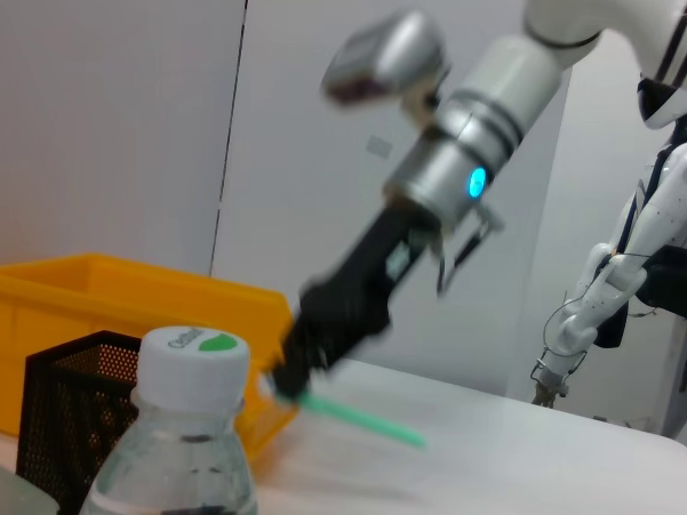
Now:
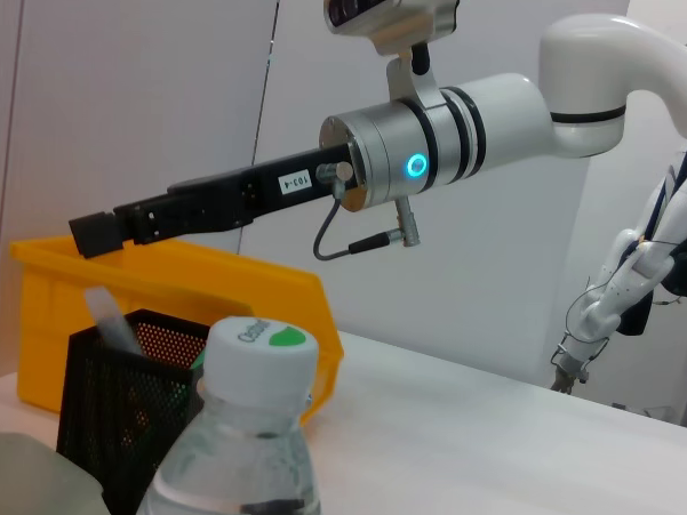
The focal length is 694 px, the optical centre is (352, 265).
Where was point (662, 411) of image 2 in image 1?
[642, 422]
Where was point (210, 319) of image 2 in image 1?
hidden
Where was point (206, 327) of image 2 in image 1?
hidden
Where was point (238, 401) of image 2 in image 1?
[169, 407]
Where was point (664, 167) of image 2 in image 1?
[634, 182]
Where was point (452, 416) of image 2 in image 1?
[422, 429]
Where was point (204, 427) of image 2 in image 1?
[139, 435]
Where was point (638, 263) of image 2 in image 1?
[611, 276]
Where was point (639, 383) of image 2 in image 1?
[619, 395]
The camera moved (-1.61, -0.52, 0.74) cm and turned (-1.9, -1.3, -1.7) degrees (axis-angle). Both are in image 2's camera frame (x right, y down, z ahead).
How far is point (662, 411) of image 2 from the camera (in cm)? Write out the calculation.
Same point in image 1: (642, 422)
Lens distortion: small
With the camera's turn undone = (642, 422) rotated by (1.9, 1.3, 1.7) degrees = (654, 408)
Shift in x = 654 - 662 = -8 px, too small to triangulate
Estimated depth ≈ 201.0 cm
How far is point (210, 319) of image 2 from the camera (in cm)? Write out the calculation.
Same point in image 1: hidden, so can't triangulate
Estimated depth ≈ 44.4 cm
